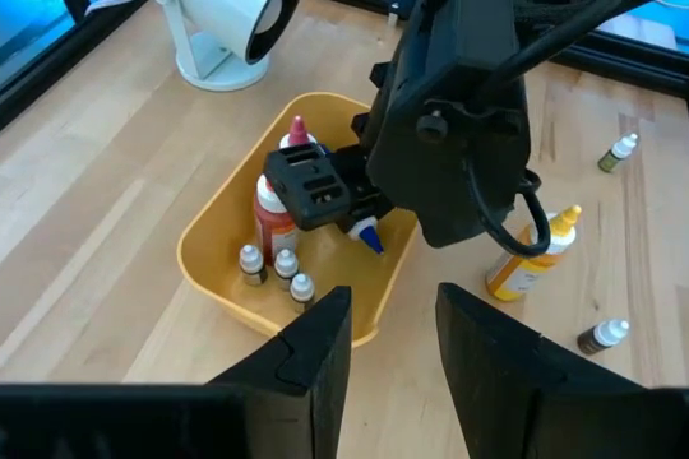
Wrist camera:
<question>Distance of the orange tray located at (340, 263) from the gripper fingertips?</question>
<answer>0.252 meters</answer>
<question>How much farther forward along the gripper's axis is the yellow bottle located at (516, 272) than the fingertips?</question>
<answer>0.198 meters</answer>
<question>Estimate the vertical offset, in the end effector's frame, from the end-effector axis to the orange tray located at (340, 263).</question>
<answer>Down 0.092 meters</answer>
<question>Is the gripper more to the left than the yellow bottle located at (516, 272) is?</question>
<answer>Yes</answer>
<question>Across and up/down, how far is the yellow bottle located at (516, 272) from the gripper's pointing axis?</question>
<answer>Right 0.112 meters, down 0.084 meters</answer>
